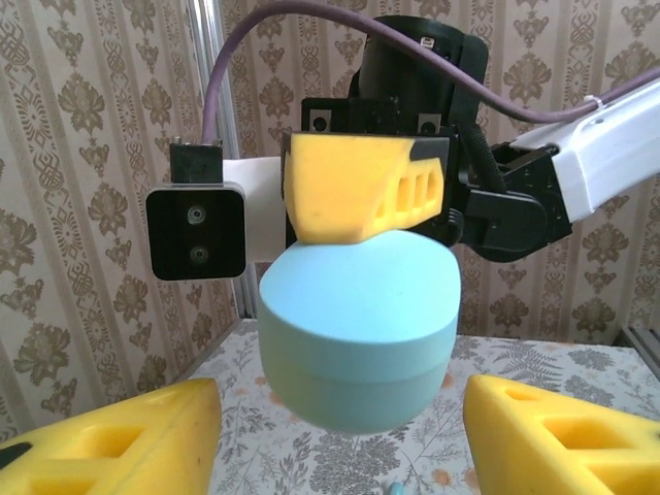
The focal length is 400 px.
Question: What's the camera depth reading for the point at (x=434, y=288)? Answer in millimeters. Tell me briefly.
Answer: Somewhere near 77 millimetres.

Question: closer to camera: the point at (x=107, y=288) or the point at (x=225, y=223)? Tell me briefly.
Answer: Pretty sure it's the point at (x=225, y=223).

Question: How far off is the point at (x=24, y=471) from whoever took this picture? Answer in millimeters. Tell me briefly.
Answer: About 55 millimetres.

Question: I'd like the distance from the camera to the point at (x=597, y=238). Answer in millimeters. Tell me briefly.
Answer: It's roughly 666 millimetres from the lens.

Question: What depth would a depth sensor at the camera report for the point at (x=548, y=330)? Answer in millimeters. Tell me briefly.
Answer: 739 millimetres or so.

